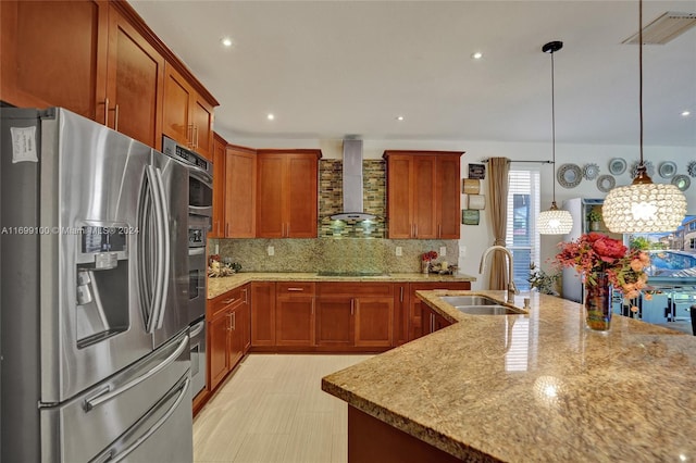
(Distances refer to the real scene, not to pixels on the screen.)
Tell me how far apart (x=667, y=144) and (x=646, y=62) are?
3035 millimetres

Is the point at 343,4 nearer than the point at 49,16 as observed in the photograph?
No

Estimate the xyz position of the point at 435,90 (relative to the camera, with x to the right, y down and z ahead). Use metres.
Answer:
(0.79, -1.27, 2.72)

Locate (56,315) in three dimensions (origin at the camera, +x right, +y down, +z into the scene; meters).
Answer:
(-0.93, 0.27, 0.95)

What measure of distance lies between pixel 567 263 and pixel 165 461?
2224mm

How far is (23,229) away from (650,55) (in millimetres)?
3713

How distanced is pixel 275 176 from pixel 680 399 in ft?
12.1

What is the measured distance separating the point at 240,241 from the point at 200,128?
201cm

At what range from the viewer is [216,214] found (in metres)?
3.32

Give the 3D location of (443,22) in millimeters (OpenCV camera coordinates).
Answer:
(582, -1280, 1840)

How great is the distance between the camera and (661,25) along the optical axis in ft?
6.06

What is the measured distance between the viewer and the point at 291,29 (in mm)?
1927

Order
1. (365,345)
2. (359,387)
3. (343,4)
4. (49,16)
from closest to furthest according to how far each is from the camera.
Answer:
(359,387), (49,16), (343,4), (365,345)

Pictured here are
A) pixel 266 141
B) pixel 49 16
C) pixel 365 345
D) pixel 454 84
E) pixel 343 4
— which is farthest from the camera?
pixel 266 141

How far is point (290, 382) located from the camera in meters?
2.87

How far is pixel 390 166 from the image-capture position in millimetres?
3855

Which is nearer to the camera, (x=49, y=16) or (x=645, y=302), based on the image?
(x=49, y=16)

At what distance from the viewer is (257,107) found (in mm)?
3100

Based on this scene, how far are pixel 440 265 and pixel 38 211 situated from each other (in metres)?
3.82

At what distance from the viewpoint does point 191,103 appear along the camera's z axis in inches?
85.0

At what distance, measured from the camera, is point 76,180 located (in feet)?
3.30

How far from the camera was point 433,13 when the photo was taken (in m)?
1.77

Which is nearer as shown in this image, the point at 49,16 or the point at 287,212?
the point at 49,16
